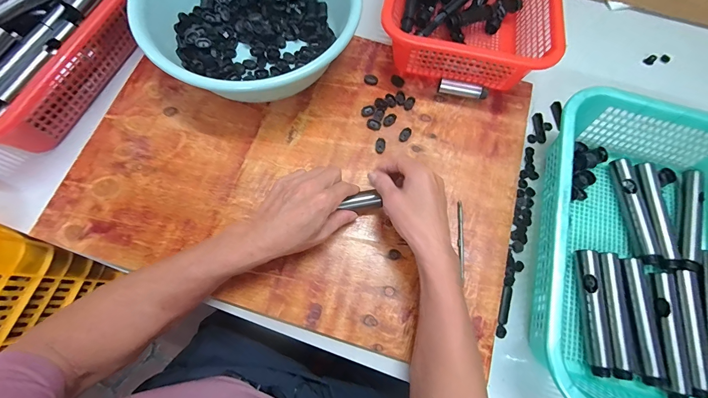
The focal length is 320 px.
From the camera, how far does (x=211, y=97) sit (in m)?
0.497

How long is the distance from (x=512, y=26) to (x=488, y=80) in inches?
6.00

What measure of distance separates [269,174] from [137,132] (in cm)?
20.3

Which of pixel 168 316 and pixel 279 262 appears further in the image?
pixel 279 262

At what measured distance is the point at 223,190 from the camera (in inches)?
17.65

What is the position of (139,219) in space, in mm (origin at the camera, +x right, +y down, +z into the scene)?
(-285, 27, 431)

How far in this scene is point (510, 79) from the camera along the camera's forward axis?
489mm

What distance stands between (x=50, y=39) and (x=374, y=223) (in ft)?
1.680

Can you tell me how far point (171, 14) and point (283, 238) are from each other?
392 mm

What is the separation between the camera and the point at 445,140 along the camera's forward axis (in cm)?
48.6

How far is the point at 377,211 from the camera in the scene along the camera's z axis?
450mm

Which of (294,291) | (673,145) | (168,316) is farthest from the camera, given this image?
(673,145)

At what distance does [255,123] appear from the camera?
480 mm

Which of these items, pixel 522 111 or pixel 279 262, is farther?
pixel 522 111

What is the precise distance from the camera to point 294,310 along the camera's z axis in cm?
40.2

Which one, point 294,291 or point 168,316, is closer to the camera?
point 168,316

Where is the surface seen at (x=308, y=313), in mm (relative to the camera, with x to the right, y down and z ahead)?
(-57, 142, 401)

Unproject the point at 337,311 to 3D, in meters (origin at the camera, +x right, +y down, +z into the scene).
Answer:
(-0.021, 0.141, 0.407)

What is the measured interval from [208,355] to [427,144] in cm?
43.9

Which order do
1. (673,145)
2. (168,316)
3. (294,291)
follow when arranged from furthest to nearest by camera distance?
(673,145) > (294,291) > (168,316)

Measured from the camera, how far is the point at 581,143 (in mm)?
492

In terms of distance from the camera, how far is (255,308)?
40.2 cm

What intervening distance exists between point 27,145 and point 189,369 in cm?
38.0
